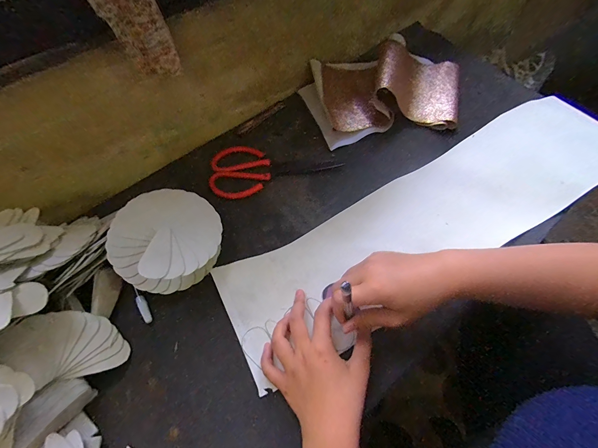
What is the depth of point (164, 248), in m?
0.341
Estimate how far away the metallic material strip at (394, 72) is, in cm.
50.6
